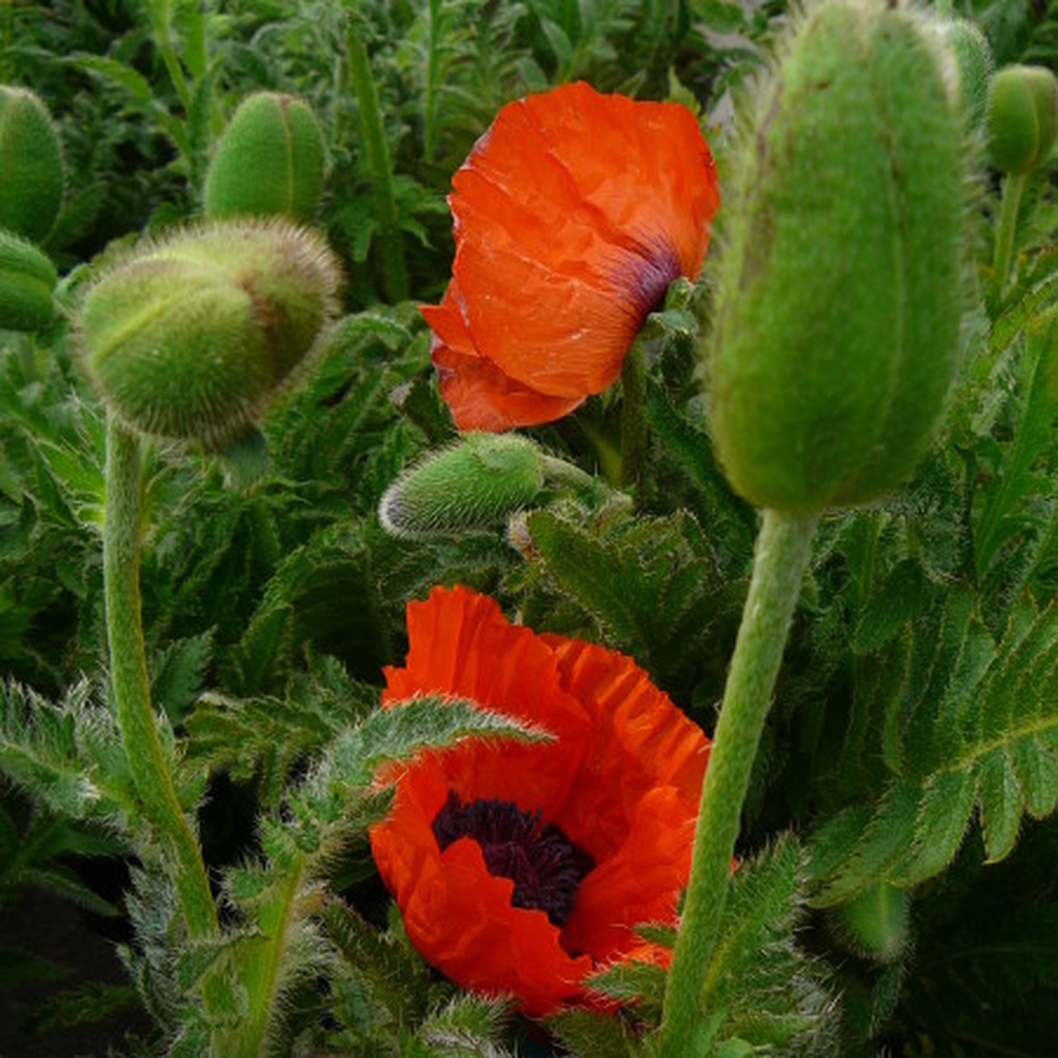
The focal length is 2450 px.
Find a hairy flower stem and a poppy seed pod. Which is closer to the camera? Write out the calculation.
Hairy flower stem: at (137, 680), depth ≈ 44.9 cm
Poppy seed pod: at (208, 327), depth ≈ 40.7 cm
Compare the depths: 40.7 < 44.9
Closer to the camera: poppy seed pod
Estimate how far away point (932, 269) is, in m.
0.354
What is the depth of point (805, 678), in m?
0.555
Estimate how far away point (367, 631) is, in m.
0.615
